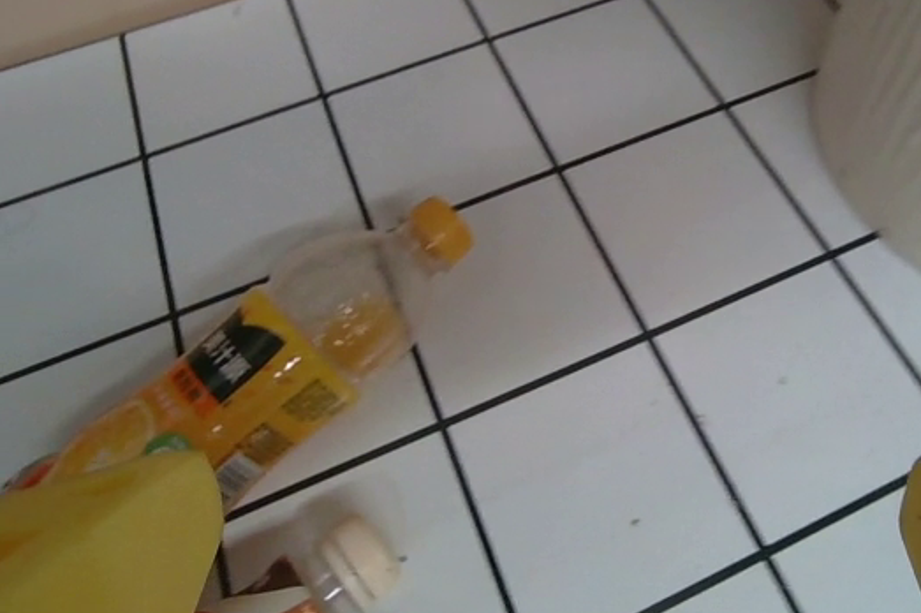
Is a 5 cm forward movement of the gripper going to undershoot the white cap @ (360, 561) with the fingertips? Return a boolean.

True

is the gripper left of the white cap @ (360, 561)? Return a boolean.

False

